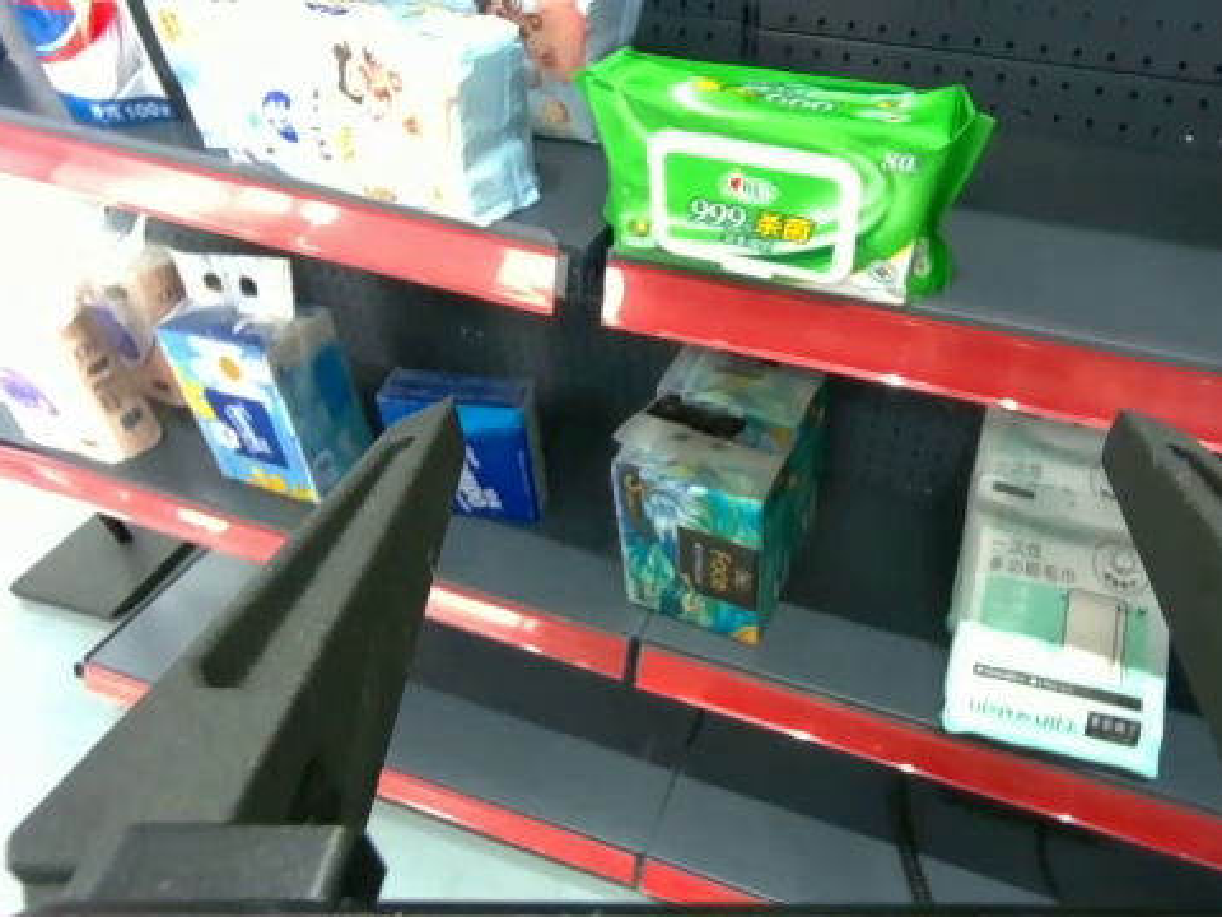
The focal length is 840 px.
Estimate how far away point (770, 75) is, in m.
0.453
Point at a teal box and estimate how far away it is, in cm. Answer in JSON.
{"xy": [726, 485], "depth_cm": 64.4}
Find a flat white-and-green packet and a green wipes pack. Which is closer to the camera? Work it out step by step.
Flat white-and-green packet: at (1065, 612), depth ≈ 70.4 cm
Green wipes pack: at (787, 177), depth ≈ 42.2 cm
Depths: 42.2 < 70.4
Answer: green wipes pack
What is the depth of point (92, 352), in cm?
81.3
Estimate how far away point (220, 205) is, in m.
0.554
